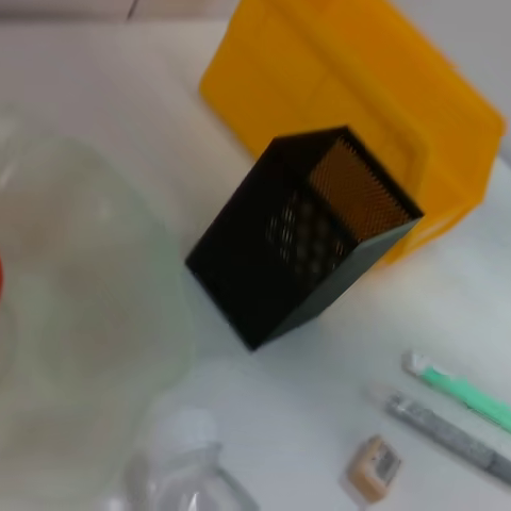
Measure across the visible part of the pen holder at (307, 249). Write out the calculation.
True size ≈ 12.7 cm
Opposite edges: (214, 303), (373, 156)
Apparent size = sqrt((373 - 214)^2 + (303 - 156)^2) = 217 px
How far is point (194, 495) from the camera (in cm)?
28.7
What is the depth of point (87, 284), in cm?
32.7
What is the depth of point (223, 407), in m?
0.345
